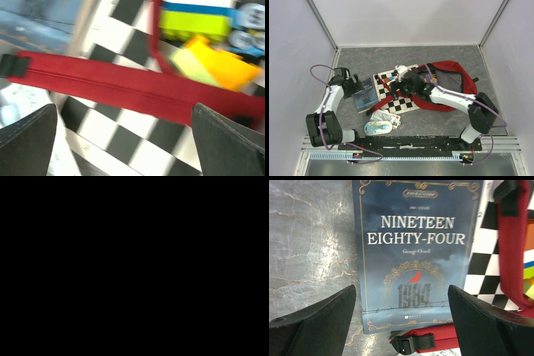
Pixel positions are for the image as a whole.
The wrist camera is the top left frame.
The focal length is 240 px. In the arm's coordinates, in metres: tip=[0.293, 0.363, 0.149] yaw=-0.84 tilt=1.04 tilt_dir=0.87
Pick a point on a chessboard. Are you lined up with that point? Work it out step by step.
Chessboard: pixel (137, 141)
Where the gripper would land if lowered straight down: (143, 110)
Offset right in the image ≈ -0.017 m
Offset up in the image ≈ -0.035 m
Image right, in the arm's axes = (cos(yaw), sin(yaw)) = (cos(-0.84), sin(-0.84)) = (0.667, -0.745)
Image up, in the arm's axes = (-sin(yaw), cos(yaw)) = (0.745, 0.667)
Move = offset right × image right + offset up × image up = -0.017 × (0.667, -0.745) + (-0.035) × (0.745, 0.667) = (-0.037, -0.011) m
Target = tip + move = (0.293, 0.363) + (-0.037, -0.011) = (0.256, 0.352) m
Length of the move = √((-0.037)² + (-0.011)²) = 0.039 m
Lined up (within 0.02 m)? 0.039 ≥ 0.02, so no
